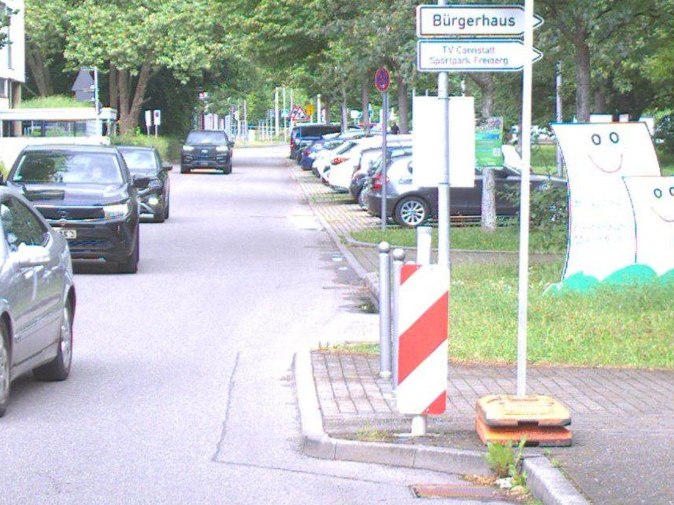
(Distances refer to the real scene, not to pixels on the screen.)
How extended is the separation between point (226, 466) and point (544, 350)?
7283 mm

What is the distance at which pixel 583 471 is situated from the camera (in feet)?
40.4

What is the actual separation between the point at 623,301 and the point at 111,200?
10.7m

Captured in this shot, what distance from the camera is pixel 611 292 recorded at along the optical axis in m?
26.9

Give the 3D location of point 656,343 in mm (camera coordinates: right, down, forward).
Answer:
(2522, 717, 21459)

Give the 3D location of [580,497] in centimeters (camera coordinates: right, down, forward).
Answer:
(102, 102, 1139)

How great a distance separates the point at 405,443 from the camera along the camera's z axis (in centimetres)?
1339

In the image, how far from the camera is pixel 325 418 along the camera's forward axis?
15.7m

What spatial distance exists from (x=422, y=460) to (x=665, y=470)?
1.44 m

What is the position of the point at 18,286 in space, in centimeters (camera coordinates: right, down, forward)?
(-187, 19, 1596)

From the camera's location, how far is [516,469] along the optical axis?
12703 mm

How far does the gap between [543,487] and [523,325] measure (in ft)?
32.6

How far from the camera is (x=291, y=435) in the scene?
14774mm

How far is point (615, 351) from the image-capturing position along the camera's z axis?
2073 centimetres

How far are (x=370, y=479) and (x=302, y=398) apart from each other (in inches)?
163

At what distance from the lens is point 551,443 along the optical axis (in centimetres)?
1309

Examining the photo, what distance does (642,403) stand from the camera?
16965 mm
